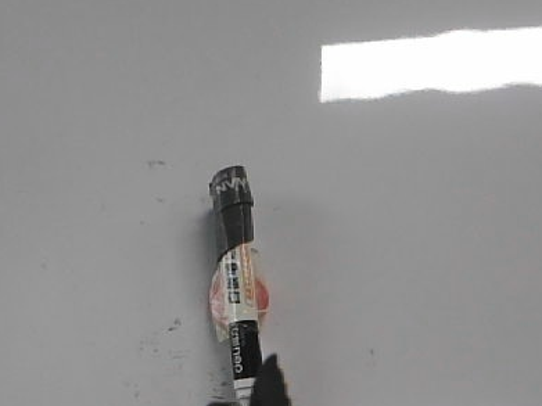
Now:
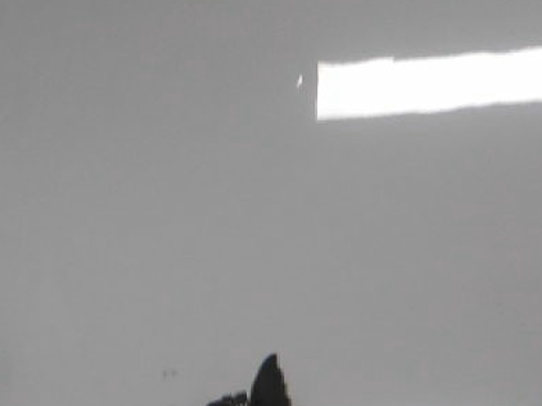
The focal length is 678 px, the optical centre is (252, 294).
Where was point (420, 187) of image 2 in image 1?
out of view
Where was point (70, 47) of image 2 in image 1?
out of view
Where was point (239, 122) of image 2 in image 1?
out of view
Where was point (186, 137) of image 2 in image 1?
out of view
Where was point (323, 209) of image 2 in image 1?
out of view
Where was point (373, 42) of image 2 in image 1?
out of view
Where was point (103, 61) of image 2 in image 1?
out of view
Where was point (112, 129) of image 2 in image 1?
out of view
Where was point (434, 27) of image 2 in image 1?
out of view
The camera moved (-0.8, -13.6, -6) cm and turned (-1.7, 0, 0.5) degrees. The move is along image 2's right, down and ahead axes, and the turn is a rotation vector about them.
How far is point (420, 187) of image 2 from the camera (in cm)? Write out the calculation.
Same point in image 1: out of view, so can't triangulate
Depth ≈ 45.2 cm
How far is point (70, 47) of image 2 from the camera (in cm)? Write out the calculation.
Same point in image 1: out of view, so can't triangulate
Depth ≈ 48.4 cm
